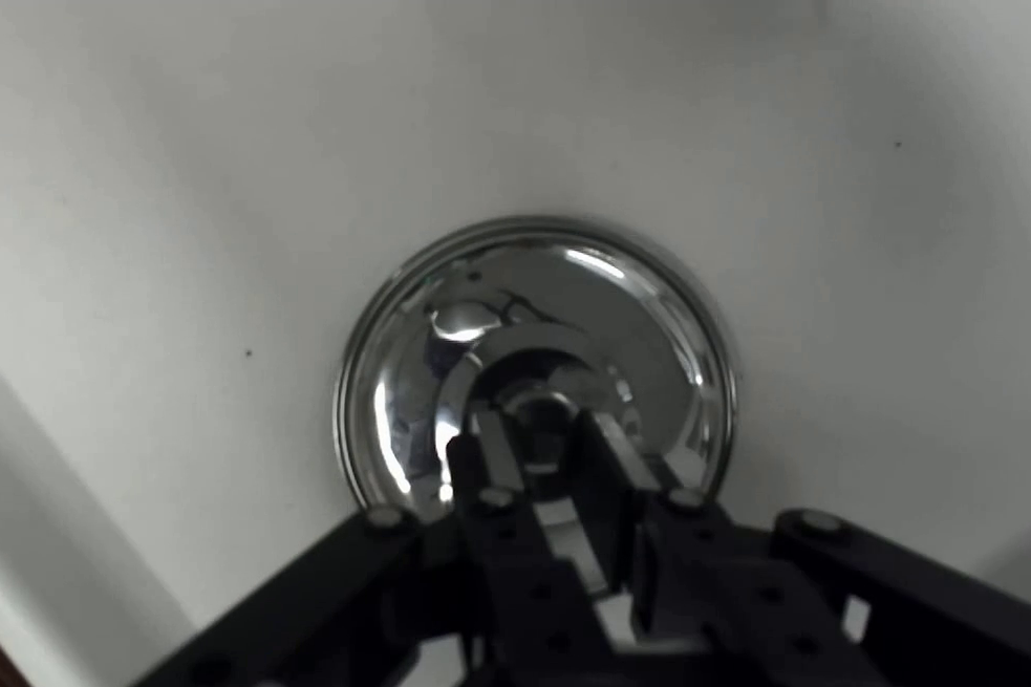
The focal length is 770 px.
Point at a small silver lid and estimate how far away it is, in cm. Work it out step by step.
Location: (545, 286)
Opposite edges: (338, 380), (726, 346)
Size in the image = √((726 − 338)² + (380 − 346)²) = 389 px
Real size ≈ 9.3 cm
Distance from the camera = focal length × real size / size in the image = 770 × 9.3 / 389 = 18.4 cm
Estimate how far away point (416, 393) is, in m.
0.183
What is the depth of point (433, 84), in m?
0.183
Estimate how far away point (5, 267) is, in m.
0.191
